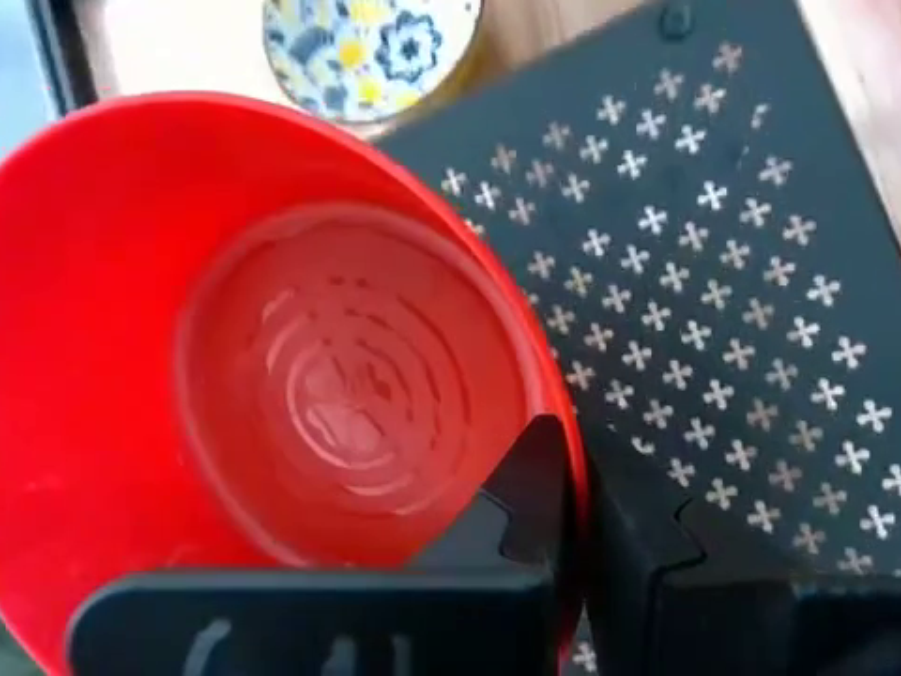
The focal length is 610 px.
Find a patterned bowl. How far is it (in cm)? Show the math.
Position in the image: (368, 55)
Opposite edges: (271, 62), (464, 62)
Size in pixels = 464 − 271 = 193 px
Actual size ≈ 10.0 cm
Distance = focal length × actual size ÷ size in pixels = 610 × 10.0 ÷ 193 = 31.6 cm
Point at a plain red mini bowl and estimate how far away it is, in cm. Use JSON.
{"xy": [239, 372], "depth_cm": 14.4}
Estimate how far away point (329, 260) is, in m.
0.135
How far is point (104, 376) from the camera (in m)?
0.132
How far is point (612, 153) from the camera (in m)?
0.167
